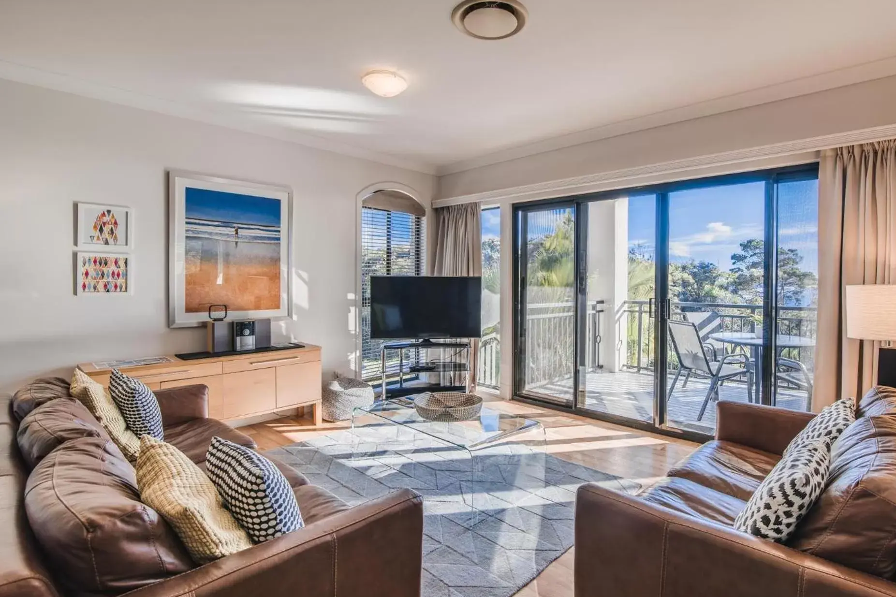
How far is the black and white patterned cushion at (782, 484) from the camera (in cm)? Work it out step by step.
Edge pixels: (823, 440), (755, 536)
True size ≈ 31.9 cm
Size in pixels = √((823 - 755)² + (536 - 440)²) = 118 px
Focal length ≈ 470 px
Depth = focal length × true size / size in pixels = 470 × 31.9 / 118 = 127.1 cm
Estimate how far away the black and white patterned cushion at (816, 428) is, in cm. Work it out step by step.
Edge pixels: (840, 399), (783, 456)
True size ≈ 32.1 cm
Size in pixels = √((840 - 783)² + (456 - 399)²) = 81 px
Depth = focal length × true size / size in pixels = 470 × 32.1 / 81 = 186.3 cm
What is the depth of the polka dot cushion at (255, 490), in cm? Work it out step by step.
Edge pixels: (215, 436), (271, 539)
True size ≈ 32.7 cm
Size in pixels = √((271 - 215)² + (539 - 436)²) = 117 px
Depth = focal length × true size / size in pixels = 470 × 32.7 / 117 = 131.4 cm
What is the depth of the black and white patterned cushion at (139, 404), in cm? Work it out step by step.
Edge pixels: (117, 370), (153, 437)
True size ≈ 37.6 cm
Size in pixels = √((153 - 117)² + (437 - 370)²) = 76 px
Depth = focal length × true size / size in pixels = 470 × 37.6 / 76 = 232.5 cm
